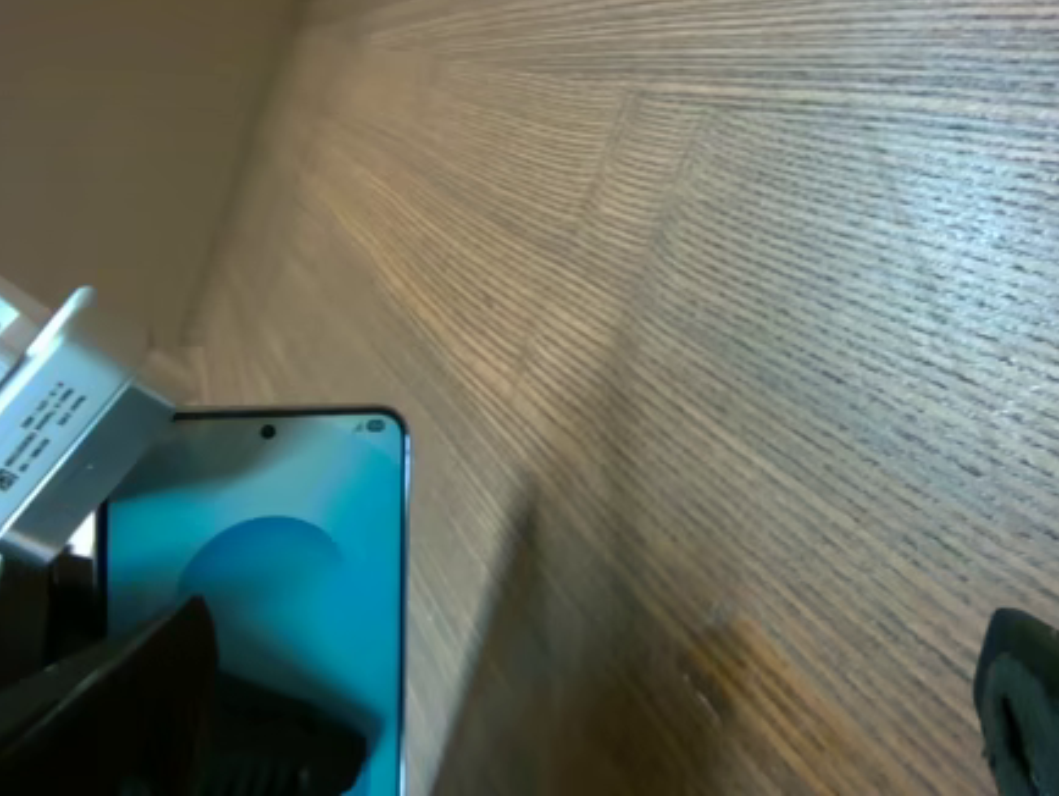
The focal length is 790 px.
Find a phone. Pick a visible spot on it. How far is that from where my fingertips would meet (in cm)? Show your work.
Where the fingertips would meet: at (596, 645), depth ≈ 9.5 cm
Phone: at (250, 518), depth ≈ 17.3 cm
Ahead = object depth - fingertip depth = 17.3 - 9.5 = 7.8 cm
Right of the fingertips ≈ -7.6 cm
Down from the fingertips ≈ 0.1 cm
Straight-line distance = sqrt(ahead^2 + right^2 + down^2) = sqrt(7.8^2 + (-7.6)^2 + 0.1^2) = 10.9 cm
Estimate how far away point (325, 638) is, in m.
0.178
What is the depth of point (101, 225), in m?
0.694
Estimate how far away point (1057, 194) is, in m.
0.115
